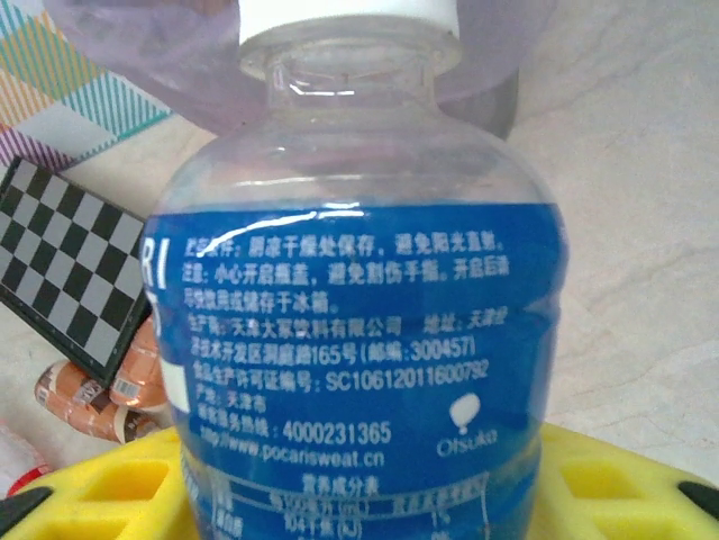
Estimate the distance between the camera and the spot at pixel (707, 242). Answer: The depth is 13.1 inches.
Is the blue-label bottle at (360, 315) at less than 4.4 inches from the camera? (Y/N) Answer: Y.
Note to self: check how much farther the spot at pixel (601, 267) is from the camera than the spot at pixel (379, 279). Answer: 12.1 inches behind.
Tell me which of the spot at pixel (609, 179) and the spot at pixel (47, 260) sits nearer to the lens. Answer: Looks like the spot at pixel (609, 179).
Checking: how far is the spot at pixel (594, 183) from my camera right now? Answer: Maybe 14.6 inches.
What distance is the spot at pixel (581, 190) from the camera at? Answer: 14.7 inches from the camera.
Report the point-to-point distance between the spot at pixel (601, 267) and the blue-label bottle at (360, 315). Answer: My estimate is 14.5 inches.
